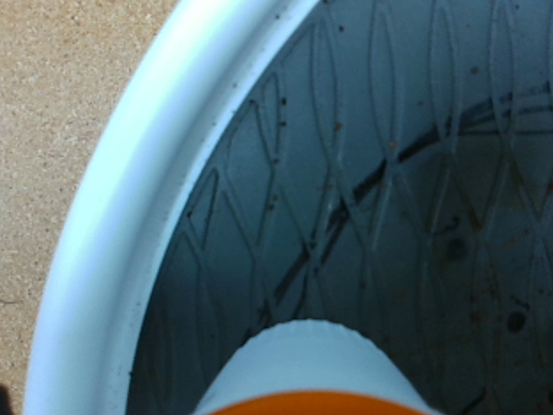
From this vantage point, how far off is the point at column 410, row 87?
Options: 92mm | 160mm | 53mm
92mm
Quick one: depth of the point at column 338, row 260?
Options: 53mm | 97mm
97mm
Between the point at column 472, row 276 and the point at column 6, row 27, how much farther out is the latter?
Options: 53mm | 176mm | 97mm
176mm
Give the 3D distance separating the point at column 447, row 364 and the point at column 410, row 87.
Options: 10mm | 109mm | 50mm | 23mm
50mm
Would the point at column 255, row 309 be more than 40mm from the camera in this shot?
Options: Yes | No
Yes
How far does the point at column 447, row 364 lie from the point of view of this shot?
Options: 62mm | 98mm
98mm
